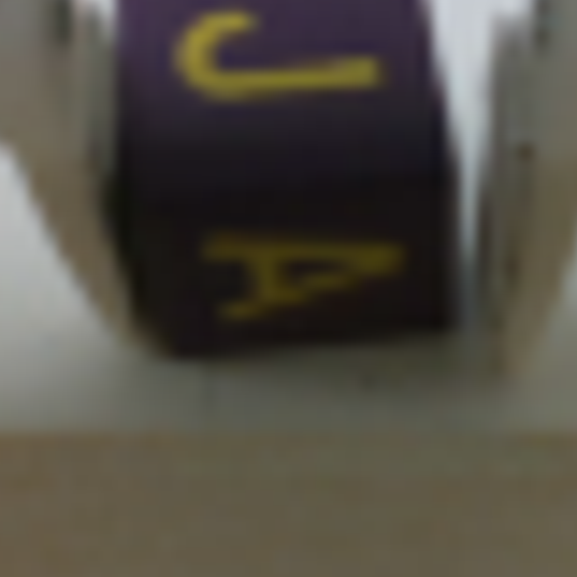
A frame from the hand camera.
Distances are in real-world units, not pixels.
- I want to know how far pixel <238, 151> is from pixel <338, 425>.
- 1.3 inches
- depth of pixel <382, 137>
- 6.8 inches
- What's the depth to pixel <483, 439>?
- 4.0 inches
- Camera-to-pixel <439, 122> range?
- 6.9 inches
- If I'm looking through this camera, how far away is pixel <238, 151>?
- 6.9 inches
- How far into the scene is pixel <497, 238>, counting from the camera?
- 7.0 inches
- Which sits further from the lens, pixel <382, 569> or pixel <338, 425>?
- pixel <338, 425>
- how far apart pixel <439, 122> and pixel <483, 439>
- 3.1 inches
